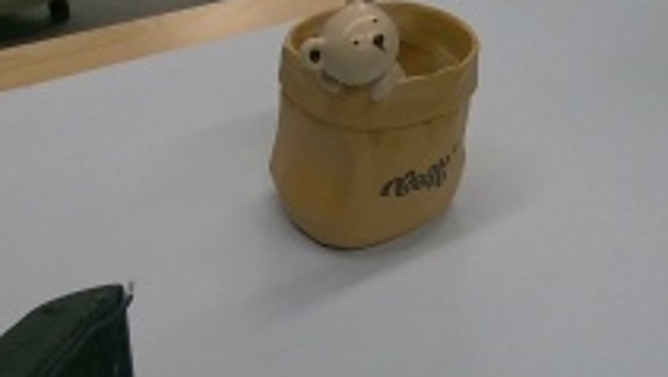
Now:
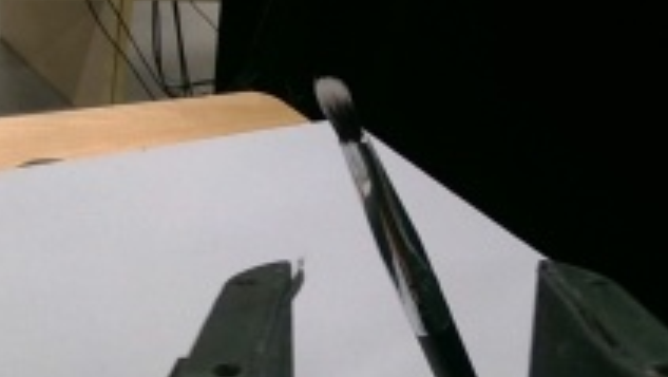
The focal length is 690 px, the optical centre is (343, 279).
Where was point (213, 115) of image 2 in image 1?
out of view
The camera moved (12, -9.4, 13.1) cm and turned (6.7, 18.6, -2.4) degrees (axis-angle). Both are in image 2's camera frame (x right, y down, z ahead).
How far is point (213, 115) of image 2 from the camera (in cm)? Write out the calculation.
Match in image 1: out of view, so can't triangulate
Estimated depth ≈ 57.2 cm
